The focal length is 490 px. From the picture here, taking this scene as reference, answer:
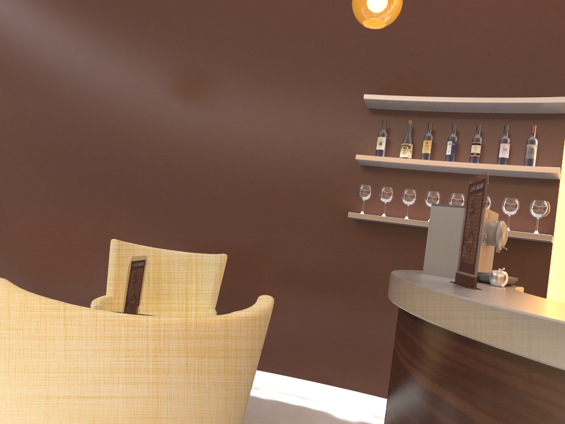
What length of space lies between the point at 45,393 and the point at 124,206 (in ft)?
10.2

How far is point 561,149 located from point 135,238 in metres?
3.21

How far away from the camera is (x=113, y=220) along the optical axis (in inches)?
158

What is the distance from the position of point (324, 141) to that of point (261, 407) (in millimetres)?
2014

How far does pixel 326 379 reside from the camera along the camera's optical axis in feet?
12.2

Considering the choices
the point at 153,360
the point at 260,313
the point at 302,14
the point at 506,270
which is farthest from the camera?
the point at 302,14

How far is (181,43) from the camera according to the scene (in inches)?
160

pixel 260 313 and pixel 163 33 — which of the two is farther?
pixel 163 33

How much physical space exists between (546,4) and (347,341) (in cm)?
277

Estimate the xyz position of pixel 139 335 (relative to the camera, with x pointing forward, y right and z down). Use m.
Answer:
(1.04, -0.30, 0.26)

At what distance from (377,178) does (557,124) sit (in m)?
1.25

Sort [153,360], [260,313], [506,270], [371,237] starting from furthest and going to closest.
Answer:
[371,237] > [506,270] > [260,313] > [153,360]

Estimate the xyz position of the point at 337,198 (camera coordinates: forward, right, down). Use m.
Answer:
(3.80, 0.43, -0.11)

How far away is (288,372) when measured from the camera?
3.80 m

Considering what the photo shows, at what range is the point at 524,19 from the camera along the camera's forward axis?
135 inches

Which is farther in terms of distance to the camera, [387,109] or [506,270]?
[387,109]

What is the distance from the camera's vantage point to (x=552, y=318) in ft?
3.47

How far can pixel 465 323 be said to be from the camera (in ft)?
4.19

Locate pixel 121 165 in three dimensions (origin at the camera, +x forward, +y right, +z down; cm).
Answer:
(402, -132, -38)

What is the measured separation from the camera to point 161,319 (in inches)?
41.9

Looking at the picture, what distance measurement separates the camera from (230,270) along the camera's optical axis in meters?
3.93

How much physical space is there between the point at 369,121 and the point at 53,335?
3145 mm
